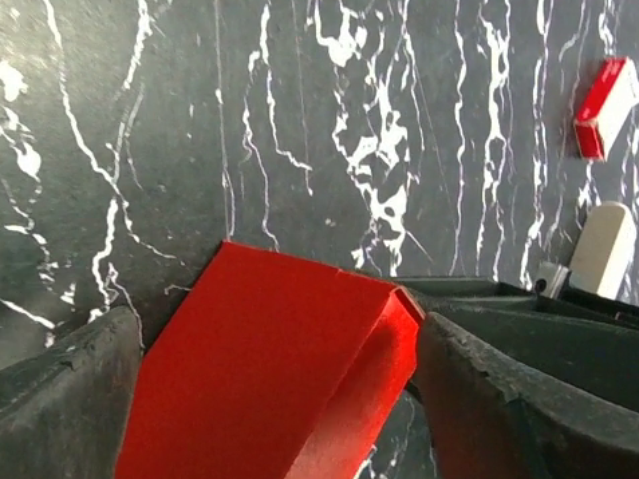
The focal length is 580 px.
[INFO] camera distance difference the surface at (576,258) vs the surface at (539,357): 0.290 m
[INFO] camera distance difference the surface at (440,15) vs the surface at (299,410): 0.138 m
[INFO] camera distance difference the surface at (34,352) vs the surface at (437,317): 0.034 m
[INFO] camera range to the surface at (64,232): 0.168 m
